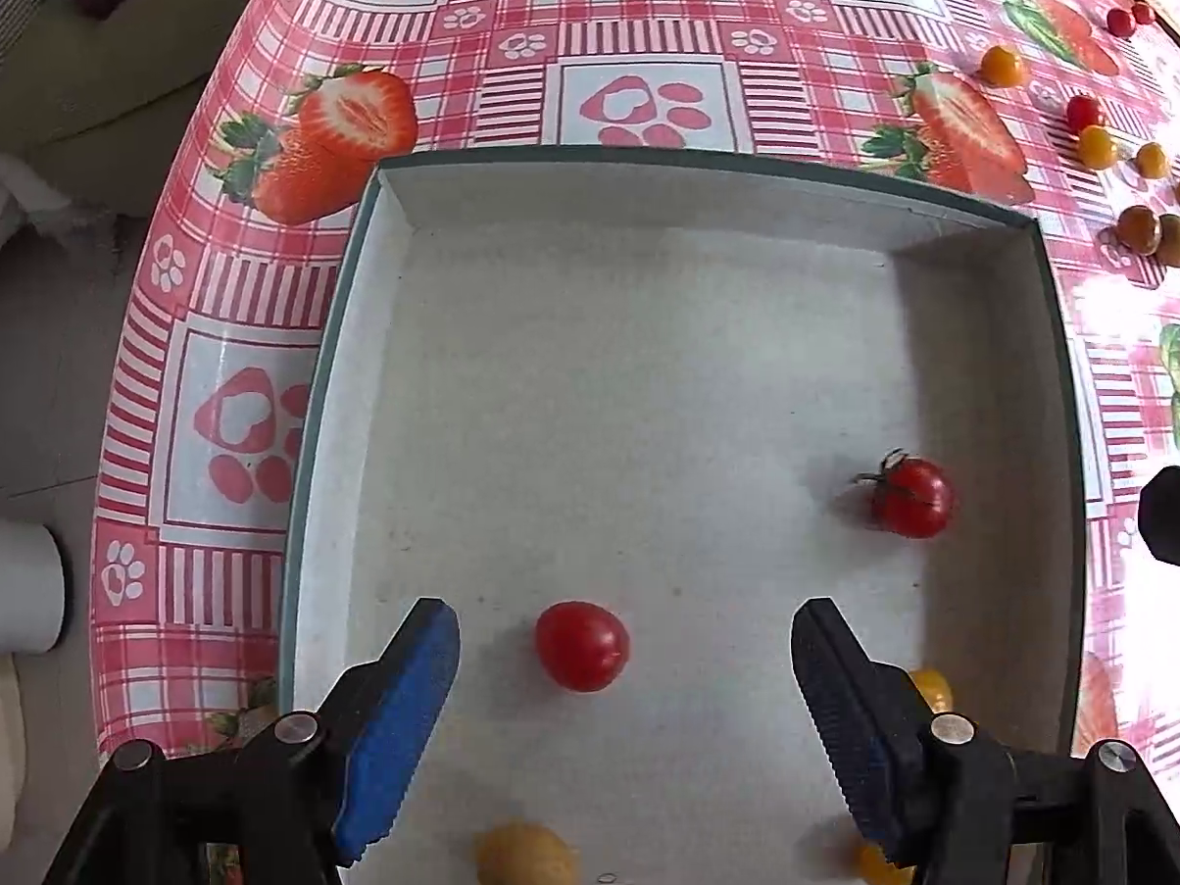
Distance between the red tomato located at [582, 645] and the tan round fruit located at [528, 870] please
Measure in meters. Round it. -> 0.06 m.
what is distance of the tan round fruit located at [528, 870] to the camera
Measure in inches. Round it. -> 5 in.
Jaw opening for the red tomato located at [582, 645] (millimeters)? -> 23 mm.
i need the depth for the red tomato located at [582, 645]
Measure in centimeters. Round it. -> 14 cm.
